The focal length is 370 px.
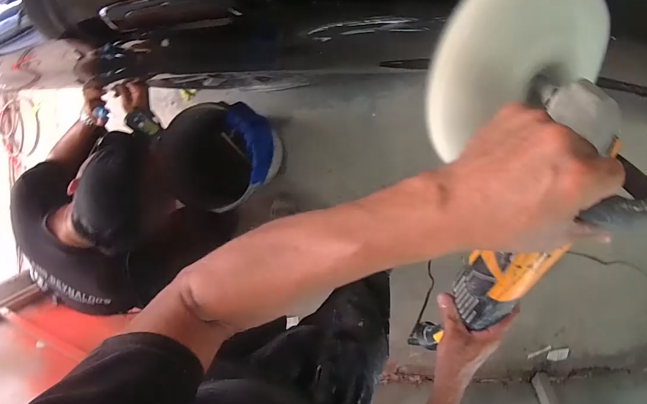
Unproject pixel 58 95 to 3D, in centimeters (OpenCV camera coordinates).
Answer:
(-142.1, -57.0, 152.8)

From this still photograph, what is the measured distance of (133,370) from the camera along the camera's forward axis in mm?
195

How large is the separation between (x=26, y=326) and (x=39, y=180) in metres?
1.075

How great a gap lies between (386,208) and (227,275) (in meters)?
0.124

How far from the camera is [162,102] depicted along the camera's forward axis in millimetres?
1265

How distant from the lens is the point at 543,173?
0.169 meters

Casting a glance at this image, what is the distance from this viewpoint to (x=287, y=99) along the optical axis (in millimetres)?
1233

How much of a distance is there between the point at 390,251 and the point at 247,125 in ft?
2.512

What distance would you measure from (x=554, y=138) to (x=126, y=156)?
0.703m

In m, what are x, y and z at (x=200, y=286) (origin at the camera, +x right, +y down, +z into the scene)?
(-0.093, 0.066, 0.263)

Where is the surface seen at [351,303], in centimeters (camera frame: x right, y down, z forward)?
(6.7, 23.4, 81.5)

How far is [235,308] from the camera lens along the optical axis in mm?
255

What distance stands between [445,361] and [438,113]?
0.952ft

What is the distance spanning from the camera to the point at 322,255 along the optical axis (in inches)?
9.28

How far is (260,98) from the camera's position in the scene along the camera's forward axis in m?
1.222

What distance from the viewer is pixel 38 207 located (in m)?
0.613

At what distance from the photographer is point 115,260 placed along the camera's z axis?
2.172 feet

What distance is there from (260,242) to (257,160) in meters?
0.711
